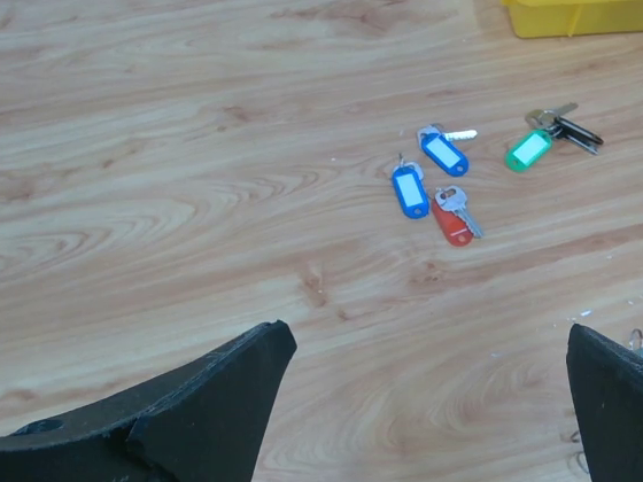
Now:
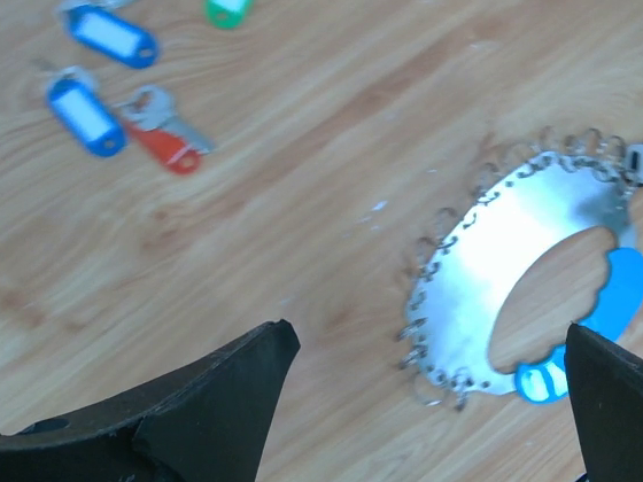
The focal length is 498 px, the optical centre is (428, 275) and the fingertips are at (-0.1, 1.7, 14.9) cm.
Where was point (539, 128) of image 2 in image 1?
out of view
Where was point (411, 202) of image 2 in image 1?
[610, 318]
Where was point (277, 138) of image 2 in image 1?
[526, 244]
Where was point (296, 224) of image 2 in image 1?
[522, 304]
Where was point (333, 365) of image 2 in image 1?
[517, 418]
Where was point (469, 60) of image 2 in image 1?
out of view
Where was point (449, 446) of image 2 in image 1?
out of view
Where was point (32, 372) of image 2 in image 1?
[302, 336]
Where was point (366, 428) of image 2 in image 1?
out of view
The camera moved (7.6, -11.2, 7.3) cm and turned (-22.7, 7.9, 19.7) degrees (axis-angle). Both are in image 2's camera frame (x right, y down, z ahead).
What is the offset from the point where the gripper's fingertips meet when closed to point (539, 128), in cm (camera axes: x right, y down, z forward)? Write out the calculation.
Same point in image 1: out of view, so can't triangulate
Depth by eye ≈ 30.9 cm
Right of the camera = (x - centre x) * depth / focal length = (539 - 428) * 30.9 / 498 = 6.9 cm
Down from the camera = (y - centre y) * depth / focal length = (128 - 275) * 30.9 / 498 = -9.1 cm
From the fingertips = (right, down, depth) - fingertips = (6.9, -9.1, 30.9) - (-0.1, 1.7, 14.9) = (7.0, -10.8, 16.0) cm
Between the fingers? no
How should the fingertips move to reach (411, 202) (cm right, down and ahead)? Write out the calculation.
Same point in image 1: (610, 318)
Lens distortion: small
Corrected for the turn = (610, 318) rotated by (22.7, -7.9, -19.7) degrees = (515, 66)
Parallax in y = 66 - 202 = -136 px
Pixels from centre = 66 - 275 = -209 px
Depth = (focal length * move down - pixels from centre * move ahead) / parallax = (498 * (-11.2) - (-209) * 7.3) / (-136) = (-5577.6 - (-1525.7)) / (-136) = -4051.9 / (-136) = 29.8 cm
Right of the camera = (x - centre x) * depth / focal length = (411 - 428) * 29.8 / 498 = -1.0 cm
Down from the camera = (y - centre y) * depth / focal length = (202 - 275) * 29.8 / 498 = -4.4 cm
From the fingertips = (right, down, depth) - fingertips = (-1.0, -4.4, 29.8) - (-0.1, 1.7, 14.9) = (-0.9, -6.1, 14.9) cm
Between the fingers? no
